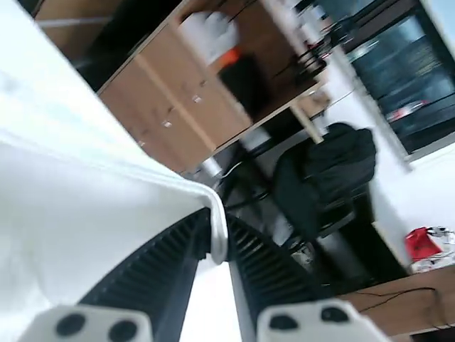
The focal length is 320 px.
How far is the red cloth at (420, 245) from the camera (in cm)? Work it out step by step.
True span: about 21.0 cm
Endpoints: (411, 231), (428, 257)
Span in the image = sqrt((428 - 411)^2 + (257 - 231)^2) = 31 px
Depth = focal length * true span / span in the image = 320 * 21.0 / 31 = 216.8 cm
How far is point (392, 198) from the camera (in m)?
2.50
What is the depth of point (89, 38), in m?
1.61
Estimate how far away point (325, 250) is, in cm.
228.4
